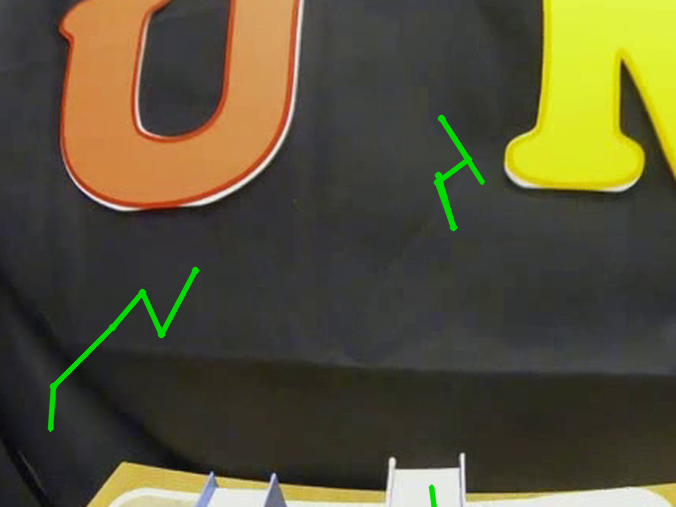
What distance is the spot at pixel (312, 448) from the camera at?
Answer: Looks like 479 millimeters.
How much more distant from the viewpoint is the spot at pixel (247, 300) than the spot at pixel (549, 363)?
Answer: By about 67 millimeters.
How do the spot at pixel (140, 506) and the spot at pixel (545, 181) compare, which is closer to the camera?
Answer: Pretty sure it's the spot at pixel (140, 506).
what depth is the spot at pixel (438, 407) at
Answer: 424 millimeters or so.
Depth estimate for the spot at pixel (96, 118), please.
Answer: It's 446 millimeters away.
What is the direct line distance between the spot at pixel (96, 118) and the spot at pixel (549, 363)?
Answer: It comes to 508 millimeters.
